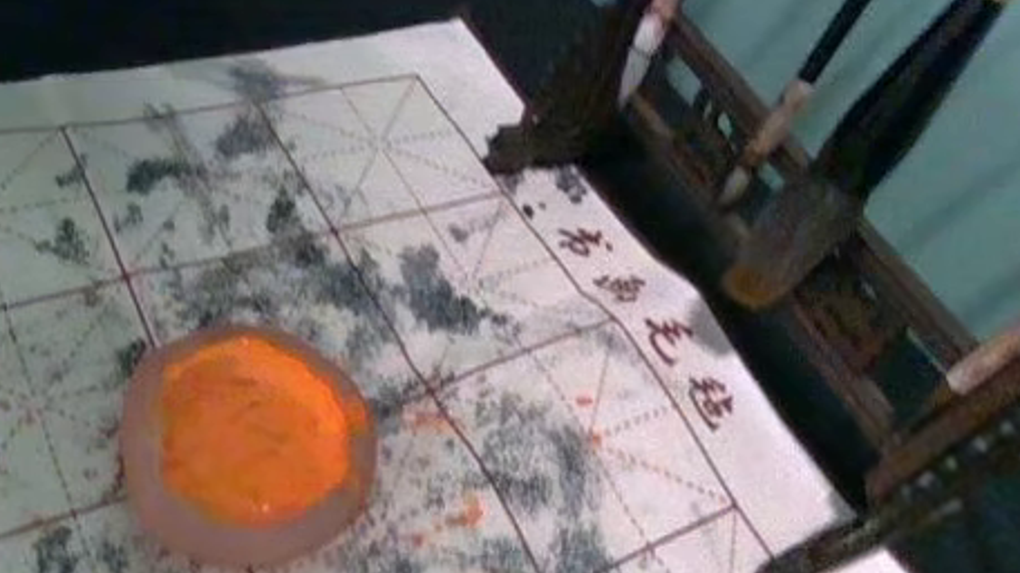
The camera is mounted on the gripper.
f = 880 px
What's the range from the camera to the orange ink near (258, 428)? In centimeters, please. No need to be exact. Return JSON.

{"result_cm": 33}

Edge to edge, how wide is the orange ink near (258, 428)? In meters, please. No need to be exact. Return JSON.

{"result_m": 0.07}

